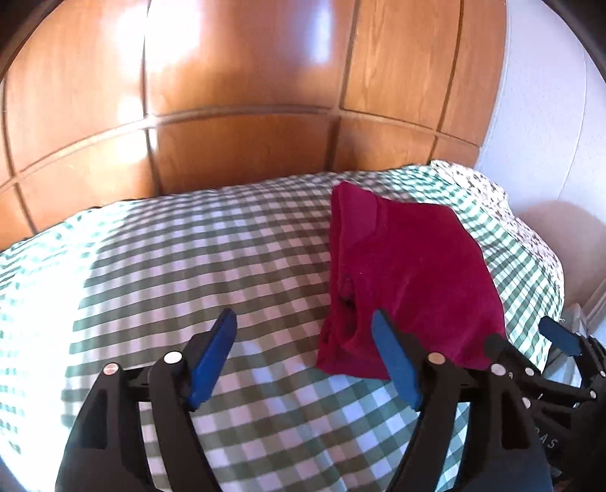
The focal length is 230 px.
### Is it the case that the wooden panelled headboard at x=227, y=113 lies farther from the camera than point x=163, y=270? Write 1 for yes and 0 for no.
1

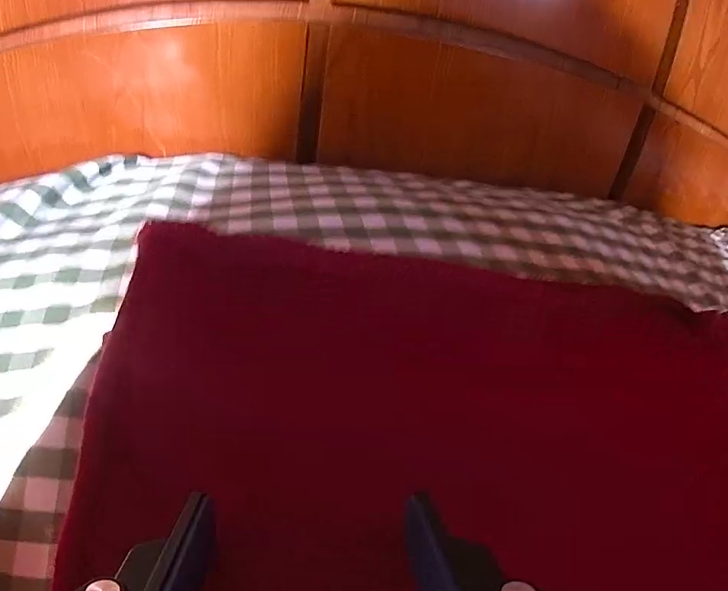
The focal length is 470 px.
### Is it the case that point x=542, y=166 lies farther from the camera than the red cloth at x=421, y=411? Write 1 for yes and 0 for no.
1

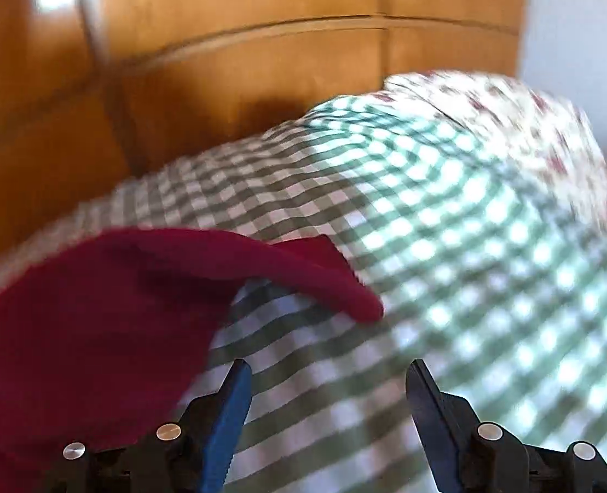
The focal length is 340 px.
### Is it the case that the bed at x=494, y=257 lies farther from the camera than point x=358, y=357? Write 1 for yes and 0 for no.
1

